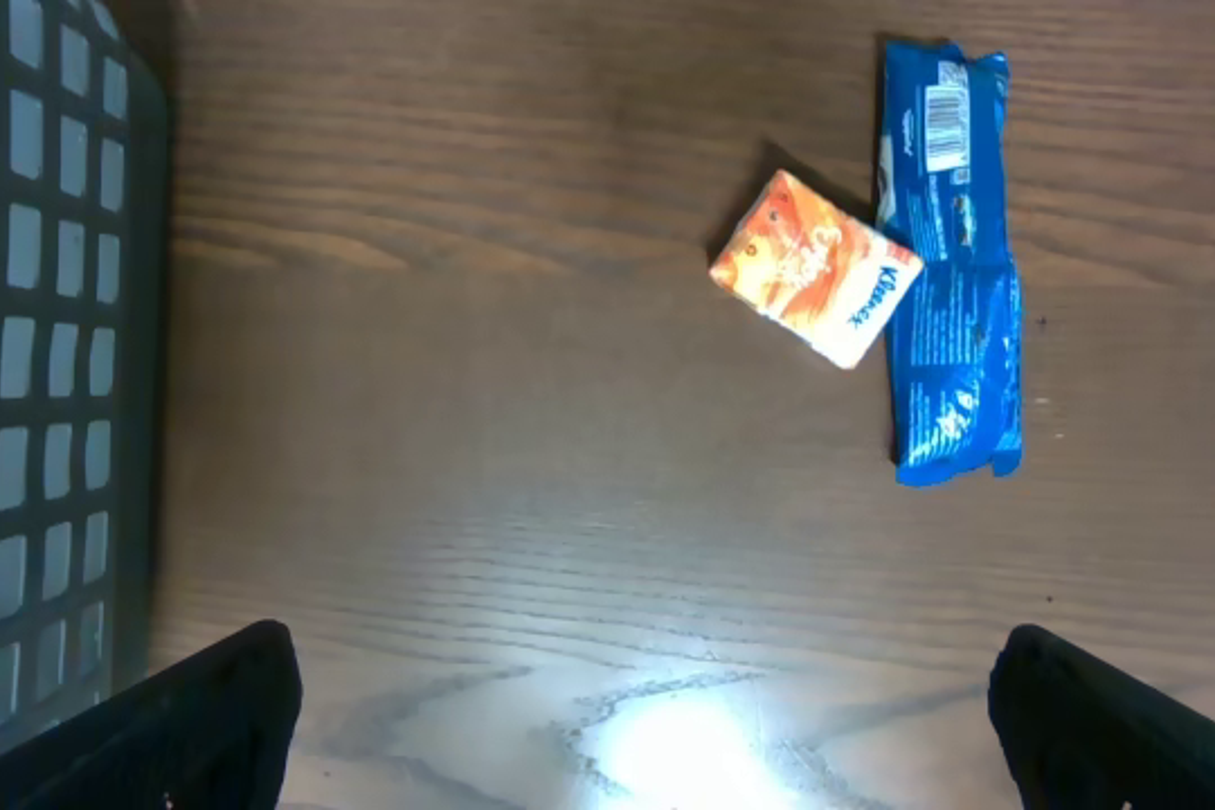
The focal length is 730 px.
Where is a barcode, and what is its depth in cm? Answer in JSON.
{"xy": [946, 100], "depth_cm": 29.8}
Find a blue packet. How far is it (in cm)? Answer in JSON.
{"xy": [952, 334], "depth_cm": 29.8}
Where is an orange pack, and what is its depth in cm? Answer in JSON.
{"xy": [806, 262], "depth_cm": 29.9}
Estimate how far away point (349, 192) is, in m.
0.330
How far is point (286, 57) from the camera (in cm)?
32.9
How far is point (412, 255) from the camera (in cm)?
33.1
